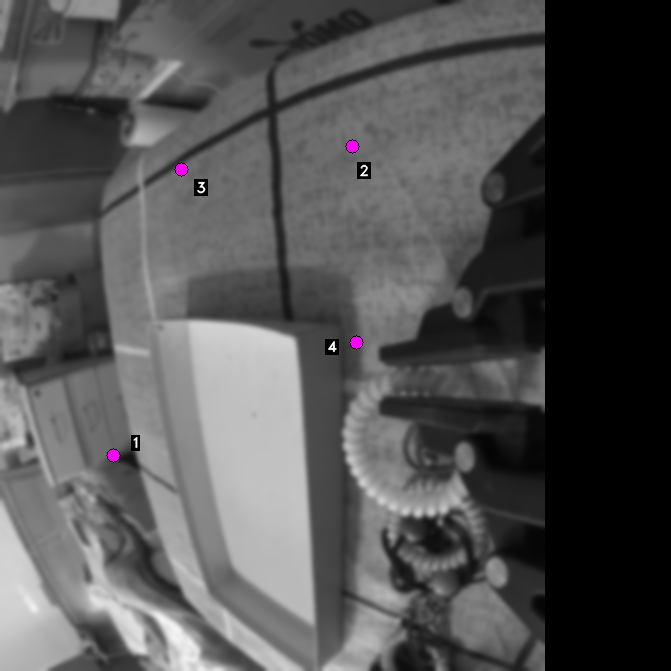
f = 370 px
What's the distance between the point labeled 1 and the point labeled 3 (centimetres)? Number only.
133.3
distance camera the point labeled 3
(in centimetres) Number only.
25.4
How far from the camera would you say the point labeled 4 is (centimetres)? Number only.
17.5
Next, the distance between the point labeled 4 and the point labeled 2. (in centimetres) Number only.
9.4
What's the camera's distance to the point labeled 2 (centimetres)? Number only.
15.5
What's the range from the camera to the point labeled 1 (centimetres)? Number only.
131.7
